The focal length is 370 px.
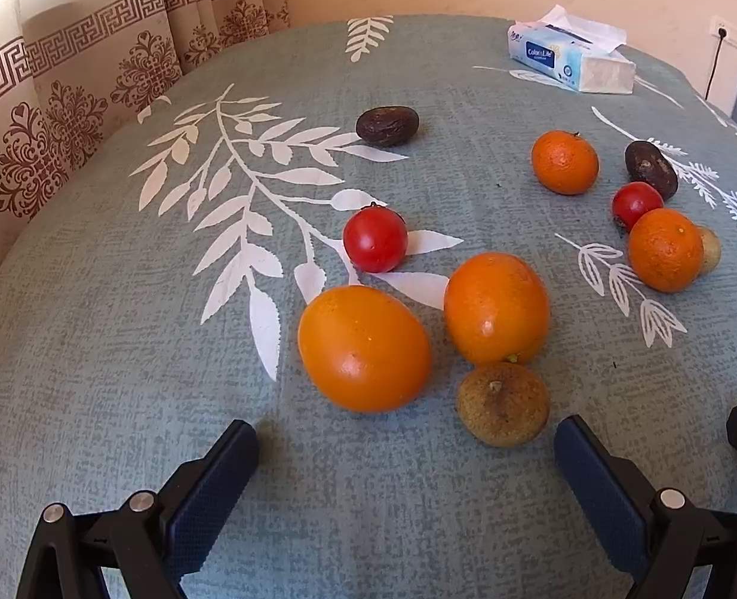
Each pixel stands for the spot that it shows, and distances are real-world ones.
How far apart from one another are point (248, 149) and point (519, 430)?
0.242 metres

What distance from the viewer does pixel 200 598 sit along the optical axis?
0.077 meters

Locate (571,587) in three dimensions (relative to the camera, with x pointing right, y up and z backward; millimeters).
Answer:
(56, -83, -69)

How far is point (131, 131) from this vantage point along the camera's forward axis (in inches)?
11.72

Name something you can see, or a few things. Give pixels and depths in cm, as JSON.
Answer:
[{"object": "small brown fruit", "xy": [502, 404], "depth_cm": 9.4}, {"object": "red tomato", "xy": [375, 239], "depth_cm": 14.2}, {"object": "dark fruit", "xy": [650, 168], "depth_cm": 16.0}, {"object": "grey-green leaf-print tablecloth", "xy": [111, 343], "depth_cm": 14.5}]

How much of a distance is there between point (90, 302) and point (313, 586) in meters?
0.179

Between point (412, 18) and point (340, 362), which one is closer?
point (340, 362)

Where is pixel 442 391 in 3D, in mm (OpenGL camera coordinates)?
(24, -30, -117)

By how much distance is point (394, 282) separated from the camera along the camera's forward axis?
0.151m

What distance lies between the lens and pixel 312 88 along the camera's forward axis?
0.297m

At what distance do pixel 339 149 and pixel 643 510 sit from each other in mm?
235

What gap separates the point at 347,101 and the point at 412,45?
0.590ft

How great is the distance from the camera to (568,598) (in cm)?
6.7

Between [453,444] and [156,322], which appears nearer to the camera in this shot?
[453,444]

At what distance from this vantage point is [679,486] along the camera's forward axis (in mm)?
79

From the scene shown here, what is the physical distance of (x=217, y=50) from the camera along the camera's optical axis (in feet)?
1.646

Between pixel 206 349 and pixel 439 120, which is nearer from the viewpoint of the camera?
pixel 206 349

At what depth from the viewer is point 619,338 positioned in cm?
12.1
